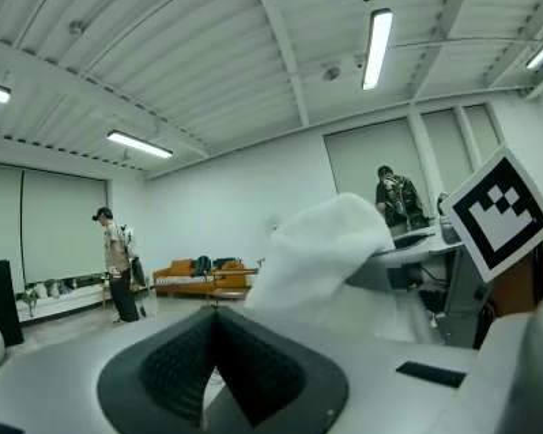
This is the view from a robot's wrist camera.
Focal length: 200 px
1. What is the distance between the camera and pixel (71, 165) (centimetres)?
The depth is 252.4 cm.
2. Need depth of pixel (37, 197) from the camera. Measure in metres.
Approximately 1.999 m.
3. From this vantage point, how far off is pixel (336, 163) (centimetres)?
Roughly 362.0 cm.
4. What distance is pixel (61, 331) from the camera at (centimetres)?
About 165.8 cm.
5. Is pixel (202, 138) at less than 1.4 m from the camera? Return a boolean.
False
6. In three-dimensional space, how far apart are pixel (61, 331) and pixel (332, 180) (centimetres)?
roughly 478.8 cm
